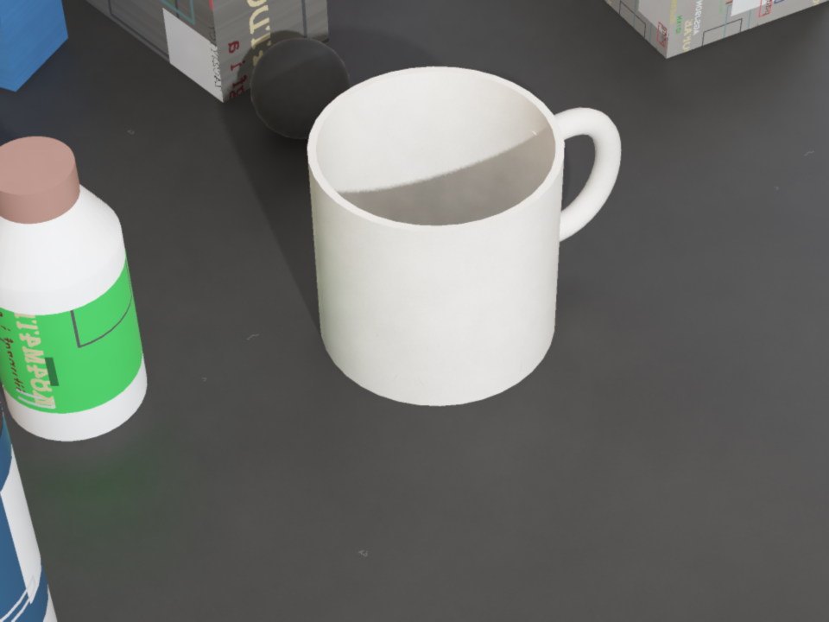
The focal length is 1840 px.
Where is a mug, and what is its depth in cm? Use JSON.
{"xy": [452, 279], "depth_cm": 63.8}
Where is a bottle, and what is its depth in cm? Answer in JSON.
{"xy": [63, 299], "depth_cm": 62.4}
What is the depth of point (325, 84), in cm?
76.6
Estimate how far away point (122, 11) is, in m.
0.844
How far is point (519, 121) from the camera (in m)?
0.683
